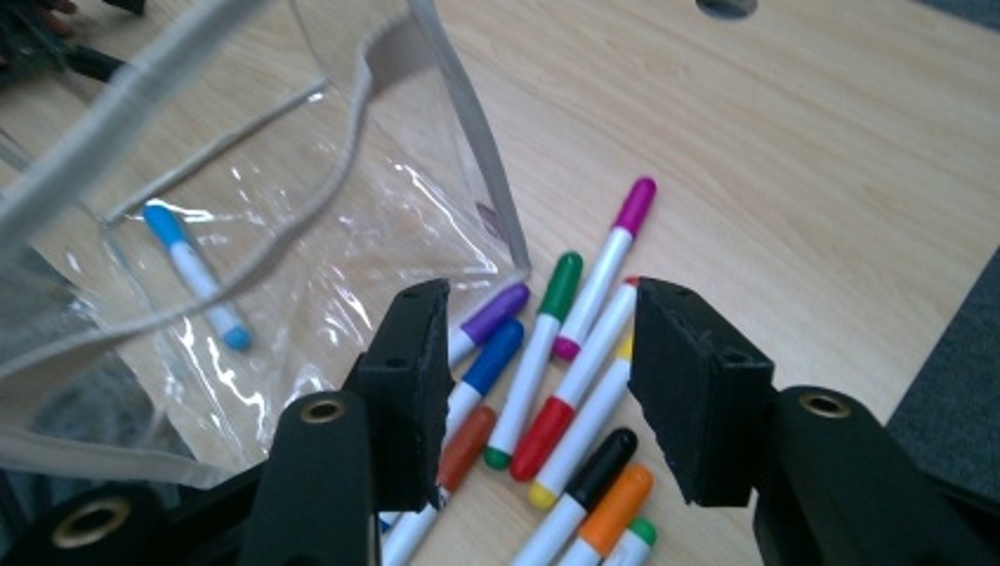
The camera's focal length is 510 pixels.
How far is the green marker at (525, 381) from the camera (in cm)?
29.6
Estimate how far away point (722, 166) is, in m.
0.355
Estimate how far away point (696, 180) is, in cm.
35.1
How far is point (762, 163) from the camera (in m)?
0.354
